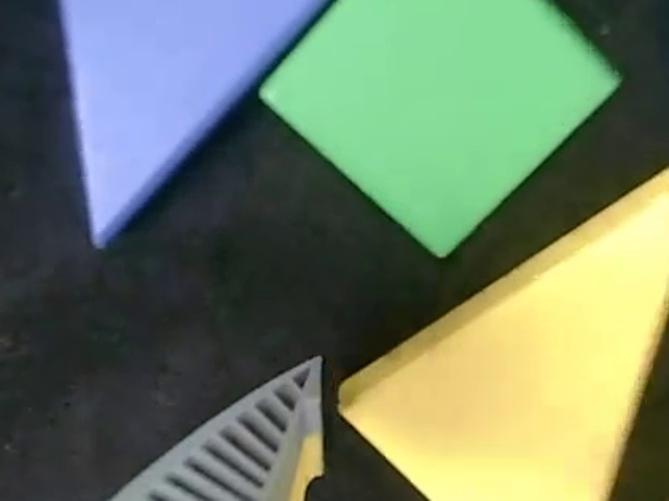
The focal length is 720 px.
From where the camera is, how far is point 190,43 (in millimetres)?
105

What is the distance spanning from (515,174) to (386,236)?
0.98 inches

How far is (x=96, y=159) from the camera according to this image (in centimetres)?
11.2

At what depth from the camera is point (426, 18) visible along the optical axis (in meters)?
0.101

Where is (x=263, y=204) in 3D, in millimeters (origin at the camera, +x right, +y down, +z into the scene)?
(-12, -8, 121)

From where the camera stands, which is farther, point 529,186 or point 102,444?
point 102,444

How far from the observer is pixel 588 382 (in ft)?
0.414

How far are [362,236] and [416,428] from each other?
0.038 metres

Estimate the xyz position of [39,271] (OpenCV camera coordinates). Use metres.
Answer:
(-0.051, 0.004, 0.129)

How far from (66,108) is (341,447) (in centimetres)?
7.9

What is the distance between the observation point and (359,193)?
0.392 feet

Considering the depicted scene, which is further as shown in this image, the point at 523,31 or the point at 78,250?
the point at 78,250

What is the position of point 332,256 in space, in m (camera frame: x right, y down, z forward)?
(0.000, 0.001, 0.125)

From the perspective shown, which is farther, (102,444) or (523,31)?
(102,444)

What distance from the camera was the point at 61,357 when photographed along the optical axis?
0.446 feet

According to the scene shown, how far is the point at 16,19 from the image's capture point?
112mm

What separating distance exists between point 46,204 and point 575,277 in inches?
3.49

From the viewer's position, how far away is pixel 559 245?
0.394ft

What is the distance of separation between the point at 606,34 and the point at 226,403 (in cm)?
9.2

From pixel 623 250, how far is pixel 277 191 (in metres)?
0.057

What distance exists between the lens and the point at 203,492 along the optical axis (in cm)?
9.4
